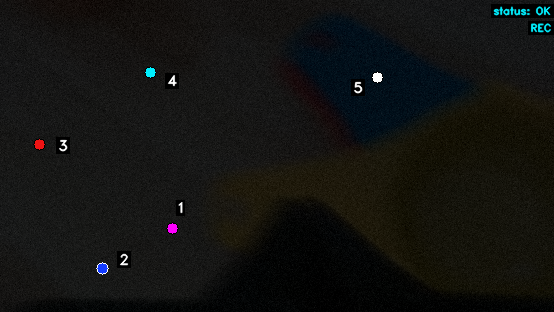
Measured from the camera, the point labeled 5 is 5.6 inches away.
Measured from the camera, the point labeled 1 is 8.3 inches away.
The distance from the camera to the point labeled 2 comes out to 8.4 inches.
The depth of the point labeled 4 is 9.4 inches.
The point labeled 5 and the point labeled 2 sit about 6.7 inches from each other.
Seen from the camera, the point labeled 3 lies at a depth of 9.5 inches.
